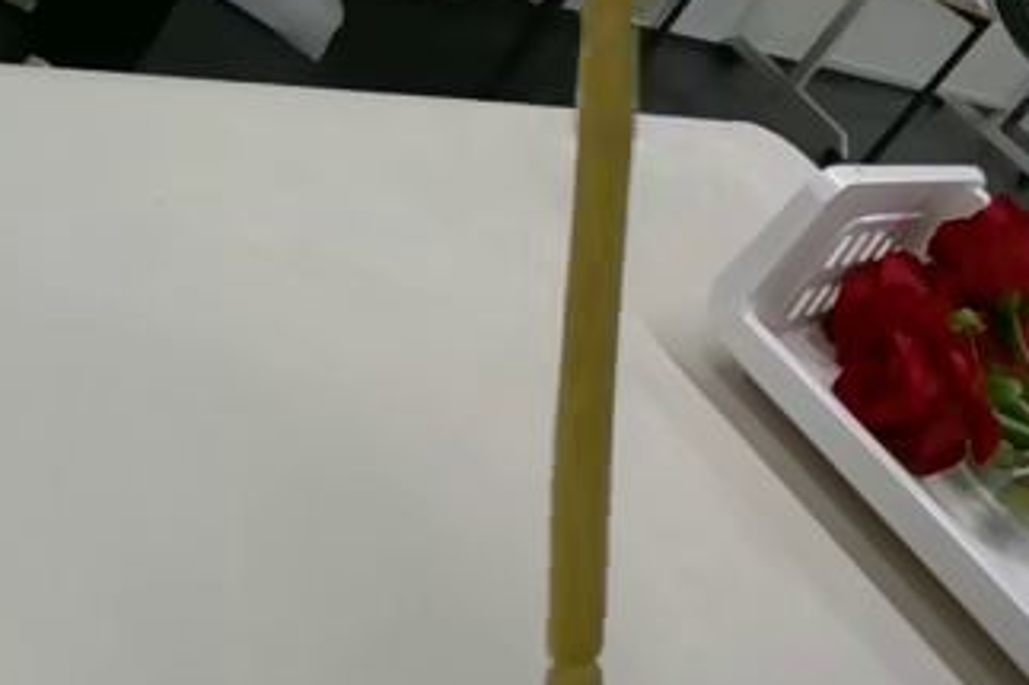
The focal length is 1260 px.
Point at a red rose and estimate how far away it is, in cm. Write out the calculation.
Position in the image: (922, 396)
Edge pixels: (893, 334), (936, 470)
Span in the image = sqrt((936 - 893)^2 + (470 - 334)^2) = 143 px
Physical span ≈ 7.7 cm
Depth = focal length * physical span / span in the image = 1260 * 7.7 / 143 = 67.8 cm
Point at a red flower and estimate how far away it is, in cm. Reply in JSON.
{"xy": [1001, 250], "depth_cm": 73.3}
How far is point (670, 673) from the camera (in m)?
0.462
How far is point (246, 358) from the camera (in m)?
0.464
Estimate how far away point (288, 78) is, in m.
2.310
